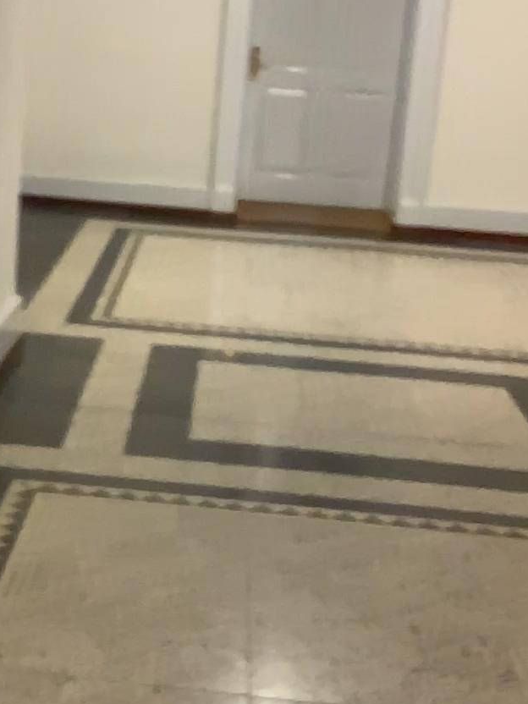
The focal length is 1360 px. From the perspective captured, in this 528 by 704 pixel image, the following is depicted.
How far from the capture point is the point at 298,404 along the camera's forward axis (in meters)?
4.92

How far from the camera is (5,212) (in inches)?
190

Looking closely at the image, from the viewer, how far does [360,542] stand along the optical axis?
12.5ft

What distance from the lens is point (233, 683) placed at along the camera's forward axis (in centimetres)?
299

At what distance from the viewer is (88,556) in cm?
355
